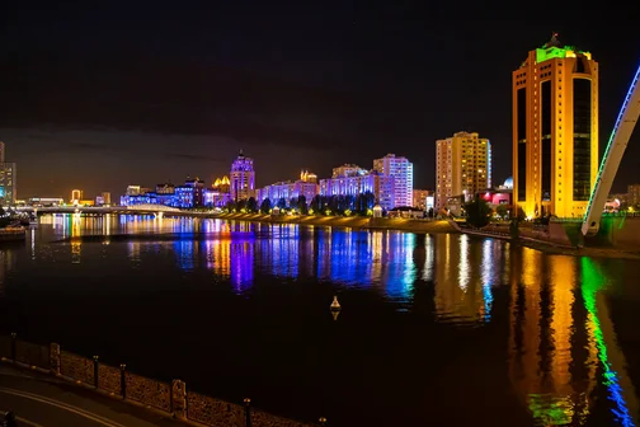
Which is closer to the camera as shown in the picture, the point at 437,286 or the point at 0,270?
the point at 437,286

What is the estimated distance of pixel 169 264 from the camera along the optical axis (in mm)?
46945

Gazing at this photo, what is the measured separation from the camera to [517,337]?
21.5m

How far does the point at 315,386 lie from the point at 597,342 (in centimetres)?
1224

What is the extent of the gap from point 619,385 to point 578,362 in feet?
7.36

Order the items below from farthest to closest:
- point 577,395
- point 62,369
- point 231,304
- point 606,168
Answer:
point 606,168
point 231,304
point 577,395
point 62,369

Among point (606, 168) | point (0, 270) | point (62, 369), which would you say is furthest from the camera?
point (606, 168)

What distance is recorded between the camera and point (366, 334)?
2171cm

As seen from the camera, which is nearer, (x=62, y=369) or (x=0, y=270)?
(x=62, y=369)

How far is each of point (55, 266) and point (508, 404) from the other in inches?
1627

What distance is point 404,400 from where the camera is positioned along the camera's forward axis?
14255 mm

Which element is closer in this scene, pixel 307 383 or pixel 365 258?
pixel 307 383

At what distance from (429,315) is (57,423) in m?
19.2

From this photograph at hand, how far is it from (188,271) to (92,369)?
102ft

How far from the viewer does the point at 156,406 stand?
34.1 feet

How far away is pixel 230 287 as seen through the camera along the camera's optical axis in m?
34.2

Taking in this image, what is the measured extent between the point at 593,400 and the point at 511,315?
37.3ft

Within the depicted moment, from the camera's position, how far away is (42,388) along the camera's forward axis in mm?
11158

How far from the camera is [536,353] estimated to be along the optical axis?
19.1 metres

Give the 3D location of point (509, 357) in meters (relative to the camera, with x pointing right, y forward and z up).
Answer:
(6.40, 18.52, -4.87)

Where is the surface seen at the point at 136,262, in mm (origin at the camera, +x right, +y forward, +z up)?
(-16860, 48917, -4501)

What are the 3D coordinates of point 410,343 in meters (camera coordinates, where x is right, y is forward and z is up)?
(3.37, 20.30, -4.86)

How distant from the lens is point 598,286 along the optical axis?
1397 inches
